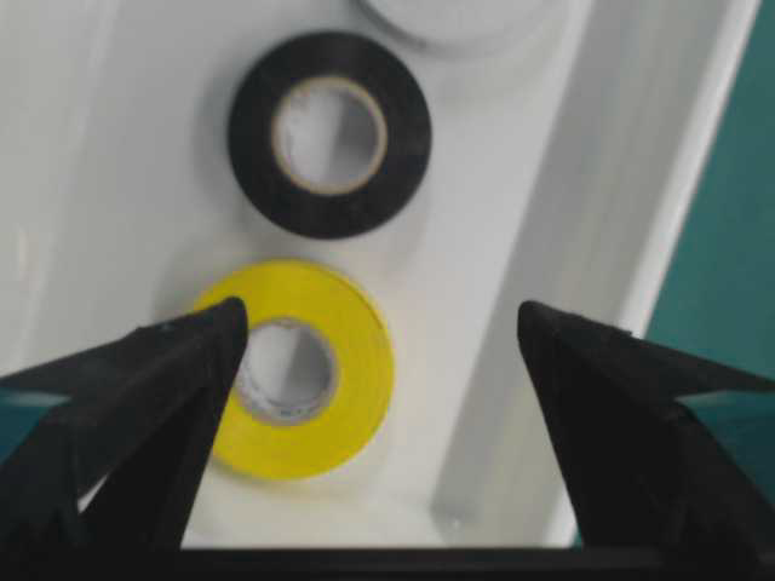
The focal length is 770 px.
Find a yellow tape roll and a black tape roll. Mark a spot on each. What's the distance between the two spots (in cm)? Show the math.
Yellow tape roll: at (299, 291), depth ~ 24.9 cm
Black tape roll: at (340, 55), depth ~ 24.7 cm
Gap across the image ~ 7.7 cm
Depth gap = 24.9 - 24.7 = 0.2 cm
Straight-line distance = sqrt(gap across the image**2 + depth gap**2) = sqrt(7.7**2 + 0.2**2) = 7.7 cm
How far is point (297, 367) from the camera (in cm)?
27.9
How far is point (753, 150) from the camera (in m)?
0.27
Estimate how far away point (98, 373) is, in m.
0.11
